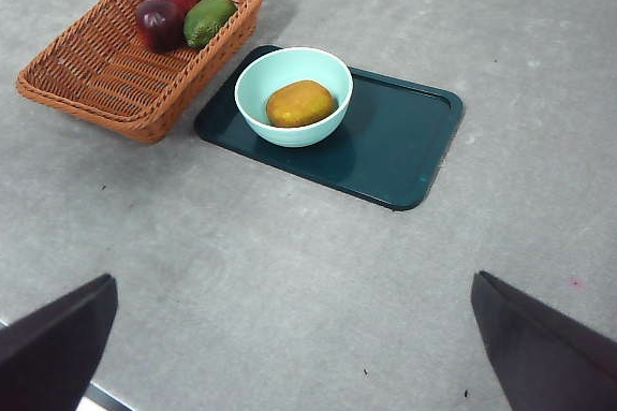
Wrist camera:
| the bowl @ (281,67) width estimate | 11.5 centimeters. |
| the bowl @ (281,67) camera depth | 52.7 centimeters. |
